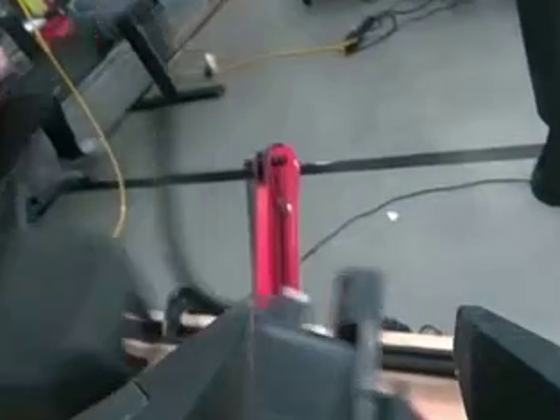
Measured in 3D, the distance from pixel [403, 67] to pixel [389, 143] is 0.6 m.
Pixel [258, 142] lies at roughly 2.7 m from the camera.
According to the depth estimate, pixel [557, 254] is 1.6 m from the camera.
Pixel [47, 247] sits 0.2 m from the camera.
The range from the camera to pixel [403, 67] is 2.7 m.
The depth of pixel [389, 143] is 2.3 m.
